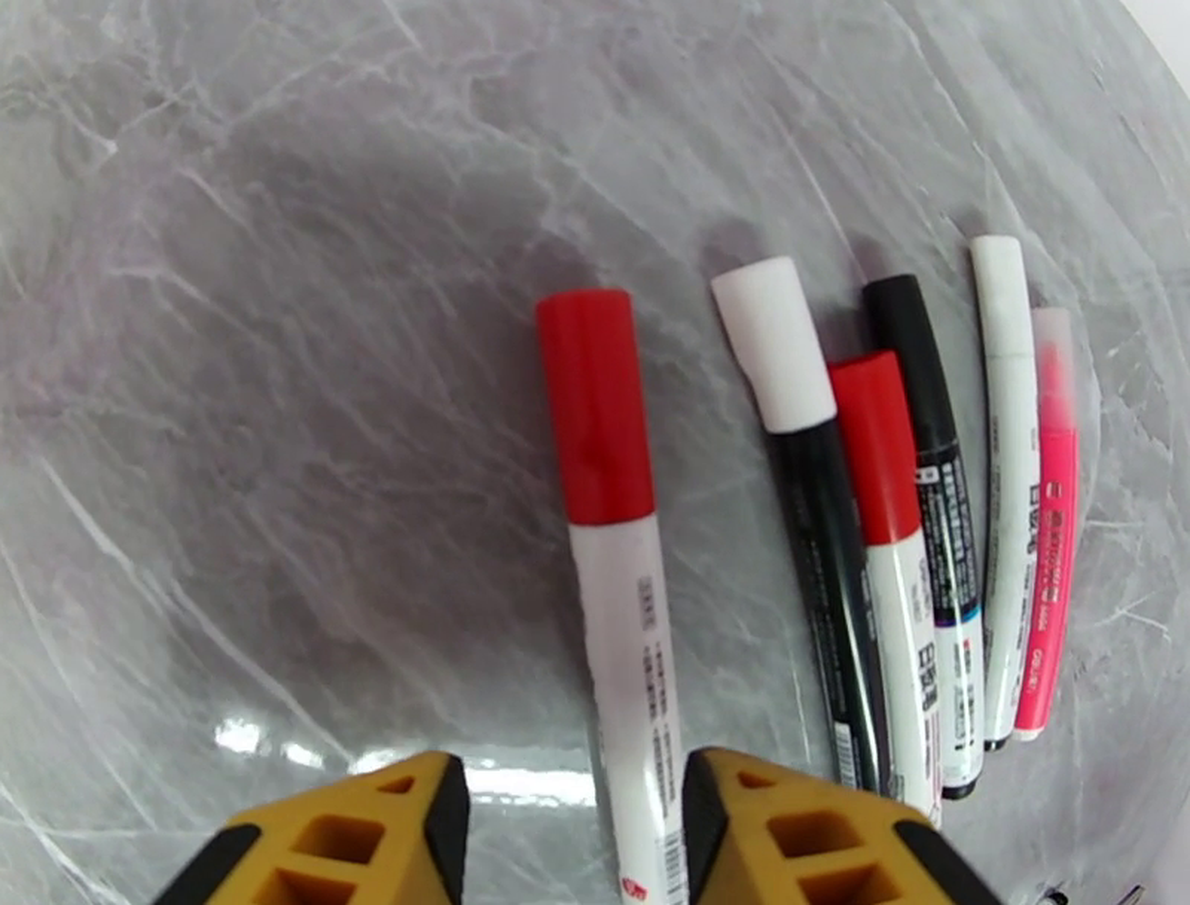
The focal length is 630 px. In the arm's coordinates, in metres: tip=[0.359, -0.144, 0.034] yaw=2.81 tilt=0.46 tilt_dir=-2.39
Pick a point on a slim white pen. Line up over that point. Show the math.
Slim white pen: pixel (1007, 477)
Where the gripper would land: (560, 702)
Gap right in the image ≈ 0.114 m
Gap up in the image ≈ 0.043 m
Image right, in the arm's axes = (cos(yaw), sin(yaw)) = (cos(2.81), sin(2.81)) = (-0.946, 0.326)
Image up, in the arm's axes = (-sin(yaw), cos(yaw)) = (-0.326, -0.946)
Move = gap right × image right + gap up × image up = 0.114 × (-0.946, 0.326) + 0.043 × (-0.326, -0.946) = (-0.122, -0.004) m
Target = tip + move = (0.359, -0.144) + (-0.122, -0.004) = (0.237, -0.148) m
Length of the move = √((-0.122)² + (-0.004)²) = 0.122 m
Lined up already (within 0.02 m)? 0.122 ≥ 0.02, so no
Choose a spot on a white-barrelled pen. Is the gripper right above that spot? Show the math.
White-barrelled pen: pixel (632, 655)
Where the gripper would land: (560, 702)
Gap right in the image ≈ 0.010 m
Gap up in the image ≈ 0.015 m
Image right, in the arm's axes = (cos(yaw), sin(yaw)) = (cos(2.81), sin(2.81)) = (-0.946, 0.326)
Image up, in the arm's axes = (-sin(yaw), cos(yaw)) = (-0.326, -0.946)
Move = gap right × image right + gap up × image up = 0.010 × (-0.946, 0.326) + 0.015 × (-0.326, -0.946) = (-0.014, -0.011) m
Target = tip + move = (0.359, -0.144) + (-0.014, -0.011) = (0.345, -0.155) m
Length of the move = √((-0.014)² + (-0.011)²) = 0.018 m
Lined up (within 0.02 m)? 0.018 < 0.02, so yes
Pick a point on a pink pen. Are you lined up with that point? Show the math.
Pink pen: pixel (1050, 566)
Where the gripper would land: (560, 702)
Gap right in the image ≈ 0.141 m
Gap up in the image ≈ 0.018 m
Image right, in the arm's axes = (cos(yaw), sin(yaw)) = (cos(2.81), sin(2.81)) = (-0.946, 0.326)
Image up, in the arm's axes = (-sin(yaw), cos(yaw)) = (-0.326, -0.946)
Move = gap right × image right + gap up × image up = 0.141 × (-0.946, 0.326) + 0.018 × (-0.326, -0.946) = (-0.139, 0.029) m
Target = tip + move = (0.359, -0.144) + (-0.139, 0.029) = (0.220, -0.115) m
Length of the move = √((-0.139)² + 0.029²) = 0.142 m
Lined up (within 0.02 m)? 0.142 ≥ 0.02, so no
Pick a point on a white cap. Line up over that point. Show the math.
White cap: pixel (774, 343)
Where the gripper would land: (560, 702)
Gap right in the image ≈ 0.037 m
Gap up in the image ≈ 0.070 m
Image right, in the arm's axes = (cos(yaw), sin(yaw)) = (cos(2.81), sin(2.81)) = (-0.946, 0.326)
Image up, in the arm's axes = (-sin(yaw), cos(yaw)) = (-0.326, -0.946)
Move = gap right × image right + gap up × image up = 0.037 × (-0.946, 0.326) + 0.070 × (-0.326, -0.946) = (-0.058, -0.054) m
Target = tip + move = (0.359, -0.144) + (-0.058, -0.054) = (0.301, -0.198) m
Length of the move = √((-0.058)² + (-0.054)²) = 0.079 m
Lined up already (within 0.02 m)? 0.079 ≥ 0.02, so no
